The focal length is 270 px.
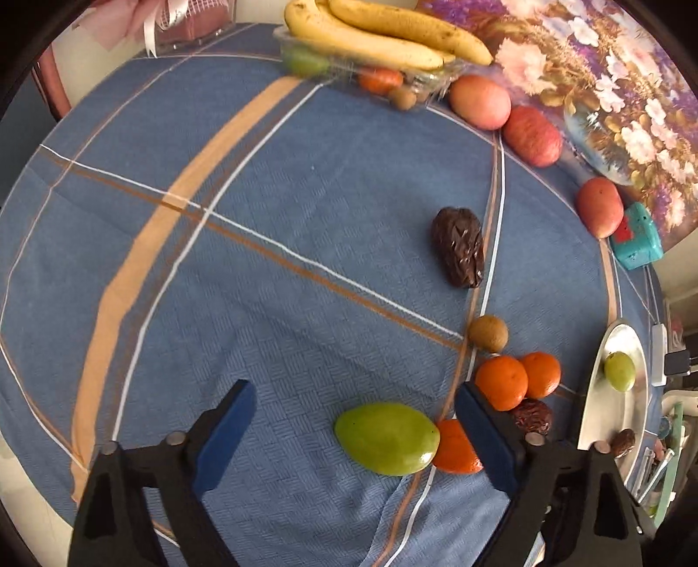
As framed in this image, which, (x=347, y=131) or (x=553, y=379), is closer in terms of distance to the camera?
(x=553, y=379)

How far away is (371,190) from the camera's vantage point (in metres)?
0.177

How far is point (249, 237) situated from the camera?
15.2 centimetres

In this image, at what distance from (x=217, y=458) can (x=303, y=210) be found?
0.147 m

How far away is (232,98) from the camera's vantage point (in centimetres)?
17.7

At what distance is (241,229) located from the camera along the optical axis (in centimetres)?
15.2

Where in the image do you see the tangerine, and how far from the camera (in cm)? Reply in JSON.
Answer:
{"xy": [453, 449], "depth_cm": 12.1}

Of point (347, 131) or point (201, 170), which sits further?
point (347, 131)

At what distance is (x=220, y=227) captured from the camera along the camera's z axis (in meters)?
0.150

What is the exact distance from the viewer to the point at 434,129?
0.684 feet

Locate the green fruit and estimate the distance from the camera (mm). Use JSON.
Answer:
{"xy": [386, 438], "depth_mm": 113}

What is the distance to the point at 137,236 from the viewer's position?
5.34 inches

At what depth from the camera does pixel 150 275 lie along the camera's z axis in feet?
0.437

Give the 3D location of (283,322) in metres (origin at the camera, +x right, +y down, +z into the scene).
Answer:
(-0.039, 0.009, 0.146)

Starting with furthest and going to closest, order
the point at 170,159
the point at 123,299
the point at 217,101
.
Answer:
the point at 217,101, the point at 170,159, the point at 123,299

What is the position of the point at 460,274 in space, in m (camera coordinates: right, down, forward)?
(0.068, -0.020, 0.160)

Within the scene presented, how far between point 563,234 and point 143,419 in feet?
1.288

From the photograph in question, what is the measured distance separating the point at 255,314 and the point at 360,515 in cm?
13.7

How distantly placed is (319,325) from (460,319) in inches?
3.64
